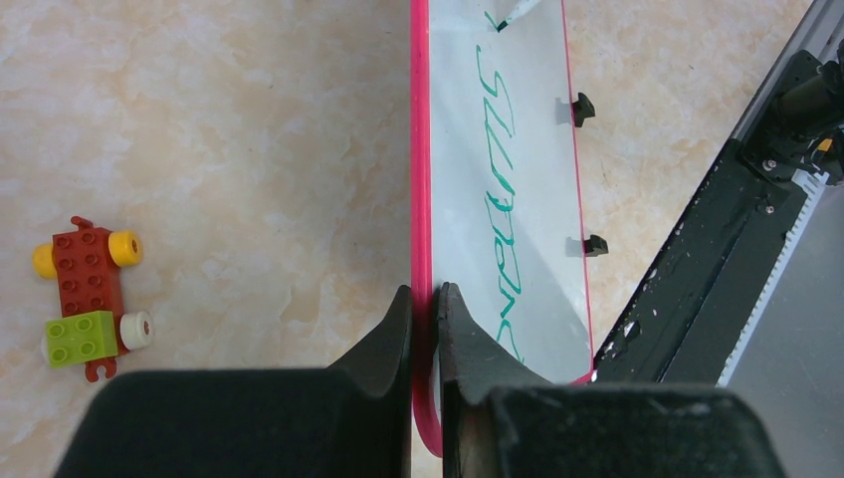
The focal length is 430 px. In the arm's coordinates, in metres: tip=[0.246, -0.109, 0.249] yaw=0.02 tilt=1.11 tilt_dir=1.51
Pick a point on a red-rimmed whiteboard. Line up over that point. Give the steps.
Red-rimmed whiteboard: at (497, 229)
Spot straight below the gripper: (382, 322)
Gap right in the picture ≈ 0.041 m
Gap up in the picture ≈ 0.036 m
Picture right, in the arm's axes = (cos(yaw), sin(yaw)) = (cos(0.02), sin(0.02)) = (1.000, 0.020)
Picture up, in the arm's axes = (-sin(yaw), cos(yaw)) = (-0.020, 1.000)
Move = gap right * picture right + gap up * picture up = 0.041 * (1.000, 0.020) + 0.036 * (-0.020, 1.000) = (0.040, 0.037) m
New position = tip + move = (0.246, -0.109) + (0.040, 0.037) = (0.286, -0.072) m
Length of the move = sqrt(0.040^2 + 0.037^2) = 0.054 m
Lined up before moving (within 0.02 m)? 0.054 >= 0.02, so no
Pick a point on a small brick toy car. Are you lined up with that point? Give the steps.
Small brick toy car: at (95, 334)
Spot straight below the gripper: (382, 322)
Gap right in the picture ≈ -0.196 m
Gap up in the picture ≈ -0.014 m
Picture right, in the arm's axes = (cos(yaw), sin(yaw)) = (cos(0.02), sin(0.02)) = (1.000, 0.020)
Picture up, in the arm's axes = (-sin(yaw), cos(yaw)) = (-0.020, 1.000)
Move = gap right * picture right + gap up * picture up = -0.196 * (1.000, 0.020) + (-0.014) * (-0.020, 1.000) = (-0.196, -0.018) m
New position = tip + move = (0.246, -0.109) + (-0.196, -0.018) = (0.050, -0.127) m
Length of the move = sqrt((-0.196)^2 + (-0.018)^2) = 0.197 m
Lined up (within 0.02 m)? 0.197 >= 0.02, so no
